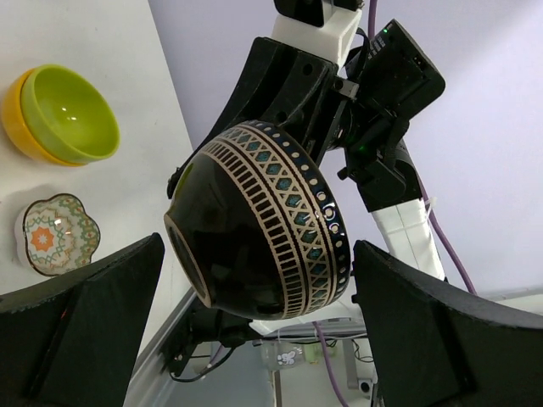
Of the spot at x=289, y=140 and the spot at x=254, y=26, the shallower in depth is the spot at x=289, y=140.
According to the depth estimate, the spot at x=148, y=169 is 607 mm from the camera.
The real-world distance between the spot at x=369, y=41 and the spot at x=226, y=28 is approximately 554 mm.
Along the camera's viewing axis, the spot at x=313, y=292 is 144 mm out.
